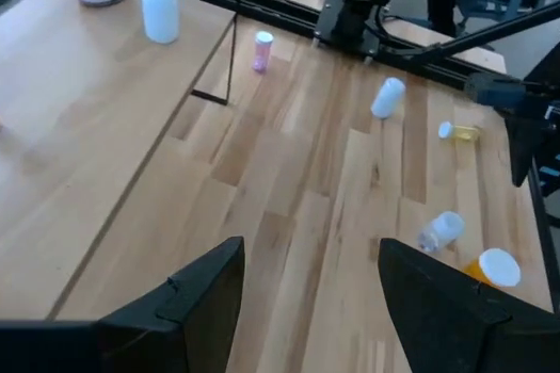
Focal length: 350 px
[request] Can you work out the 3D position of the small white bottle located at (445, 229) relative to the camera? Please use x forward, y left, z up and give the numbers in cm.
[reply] (42.3, -19.5, -4.3)
